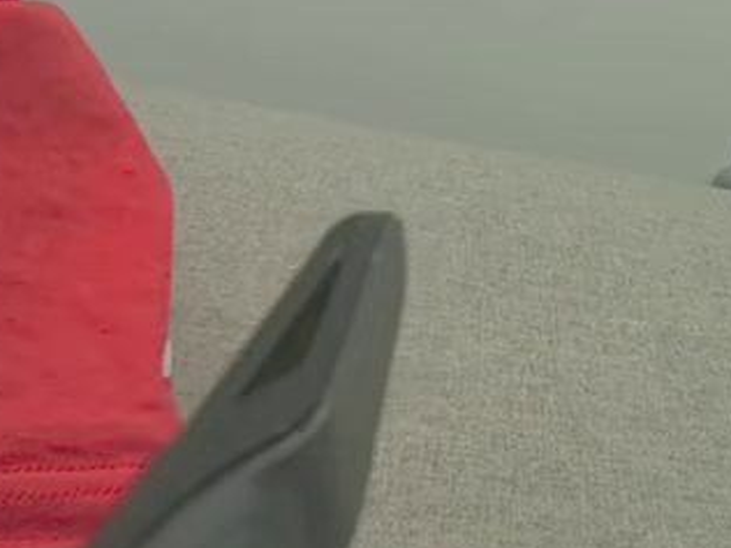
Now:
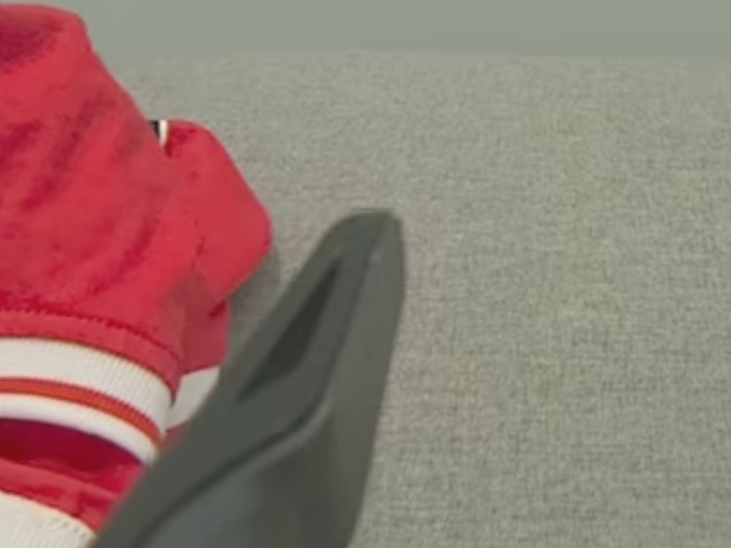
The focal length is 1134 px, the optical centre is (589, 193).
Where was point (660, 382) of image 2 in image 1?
[486, 513]
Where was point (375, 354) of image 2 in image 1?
on the gripper
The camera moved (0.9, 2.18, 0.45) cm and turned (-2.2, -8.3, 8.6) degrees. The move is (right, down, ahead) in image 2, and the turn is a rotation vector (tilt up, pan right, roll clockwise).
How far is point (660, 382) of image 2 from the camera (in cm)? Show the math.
Match in image 1: (486, 513)
Lens distortion: small
With the camera's turn undone = (486, 513) rotated by (2.2, 8.3, -8.6) degrees = (696, 466)
Disparity in y = 466 - 382 = 84 px
Pixels from centre = 466 - 193 = 273 px
Depth = (focal length · move down - pixels from centre · move ahead) / disparity = (1134 · 2.18 - 273 · 0.45) / 84 = (2472.12 - 122.85) / 84 = 2349.27 / 84 = 28.0 cm
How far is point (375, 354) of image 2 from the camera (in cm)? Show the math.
Match in image 1: it moves with the camera, so can't triangulate
Depth ≈ 9.4 cm
